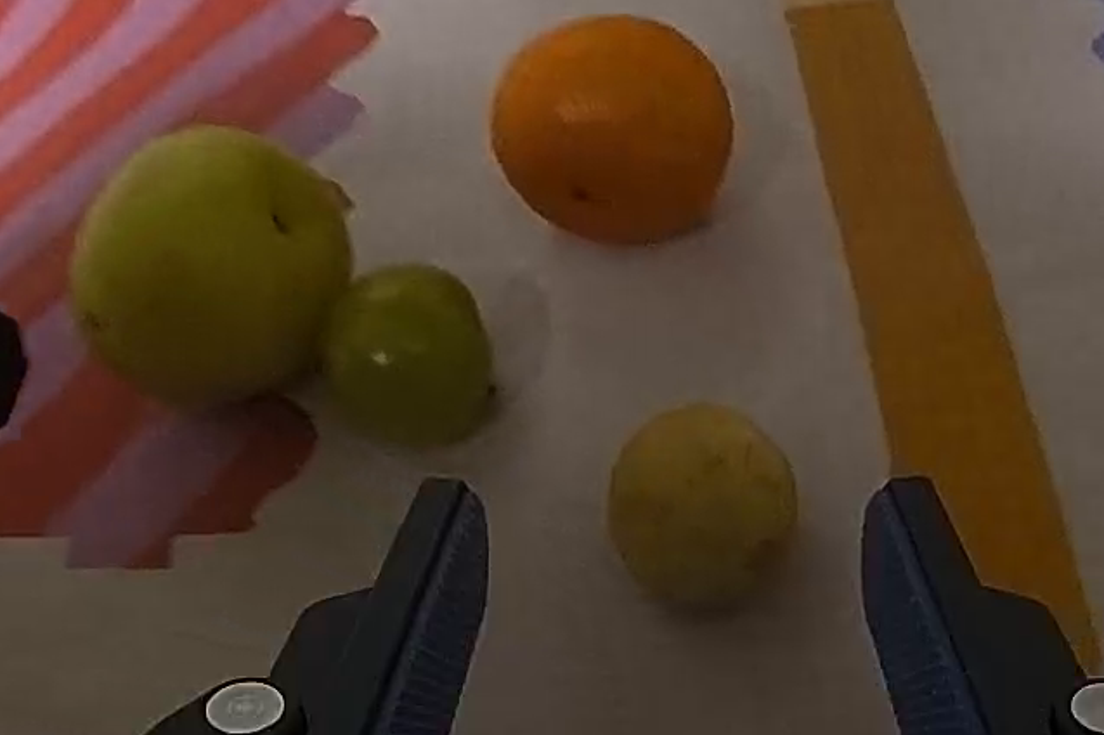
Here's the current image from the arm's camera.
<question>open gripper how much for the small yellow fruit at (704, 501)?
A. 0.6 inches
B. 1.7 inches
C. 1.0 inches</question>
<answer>C</answer>
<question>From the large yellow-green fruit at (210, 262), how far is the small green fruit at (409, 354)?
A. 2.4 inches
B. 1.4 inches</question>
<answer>B</answer>
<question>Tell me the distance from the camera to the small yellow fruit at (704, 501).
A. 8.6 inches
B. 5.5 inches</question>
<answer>B</answer>
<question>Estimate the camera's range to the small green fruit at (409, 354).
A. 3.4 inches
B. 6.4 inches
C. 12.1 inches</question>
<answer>B</answer>
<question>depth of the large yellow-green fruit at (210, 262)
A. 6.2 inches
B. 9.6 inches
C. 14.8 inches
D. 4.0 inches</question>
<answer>A</answer>
